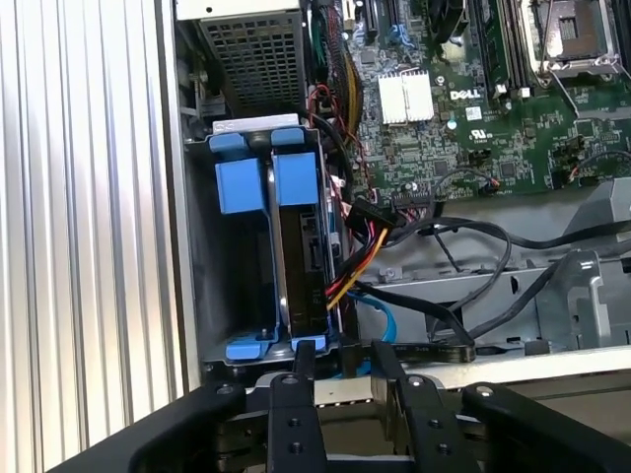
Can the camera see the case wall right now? Yes
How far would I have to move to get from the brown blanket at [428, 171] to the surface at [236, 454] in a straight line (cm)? There isn't a brown blanket in this view.
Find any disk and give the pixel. [298, 247]
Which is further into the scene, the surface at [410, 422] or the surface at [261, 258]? I'd go with the surface at [261, 258].
